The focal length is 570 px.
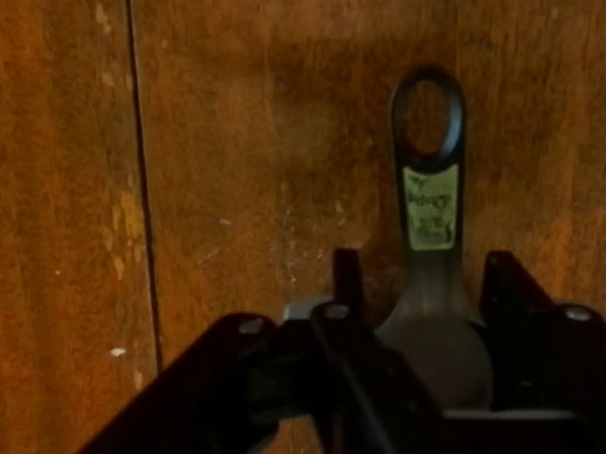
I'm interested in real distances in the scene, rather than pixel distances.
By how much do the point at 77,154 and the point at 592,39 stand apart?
191mm

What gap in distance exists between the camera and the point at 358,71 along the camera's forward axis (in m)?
0.20

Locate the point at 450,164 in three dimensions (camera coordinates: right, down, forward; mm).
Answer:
(53, -22, 203)

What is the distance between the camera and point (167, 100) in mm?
209

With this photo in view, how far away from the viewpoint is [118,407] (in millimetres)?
245

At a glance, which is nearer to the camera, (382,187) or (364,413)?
(364,413)

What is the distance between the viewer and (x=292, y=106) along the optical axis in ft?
0.68

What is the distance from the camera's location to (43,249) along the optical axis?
22.7 centimetres

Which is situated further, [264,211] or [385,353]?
[264,211]

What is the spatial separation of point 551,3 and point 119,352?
0.21m

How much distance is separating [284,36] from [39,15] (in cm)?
8.7

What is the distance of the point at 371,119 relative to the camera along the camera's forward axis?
0.21 meters

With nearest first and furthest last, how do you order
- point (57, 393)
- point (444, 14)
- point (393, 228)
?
point (444, 14) → point (393, 228) → point (57, 393)

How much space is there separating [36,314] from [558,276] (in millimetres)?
210

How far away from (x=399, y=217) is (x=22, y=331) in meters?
0.16

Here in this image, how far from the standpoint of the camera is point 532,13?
19.6 centimetres

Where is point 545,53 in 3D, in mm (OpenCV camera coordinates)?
(85, -61, 199)

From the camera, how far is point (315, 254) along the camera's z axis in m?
0.22

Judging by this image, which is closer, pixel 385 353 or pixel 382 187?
pixel 385 353

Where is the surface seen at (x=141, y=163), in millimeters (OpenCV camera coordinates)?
(-61, -24, 216)

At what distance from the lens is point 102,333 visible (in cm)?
23.6

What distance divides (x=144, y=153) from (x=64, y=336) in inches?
3.37

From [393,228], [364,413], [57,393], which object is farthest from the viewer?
[57,393]
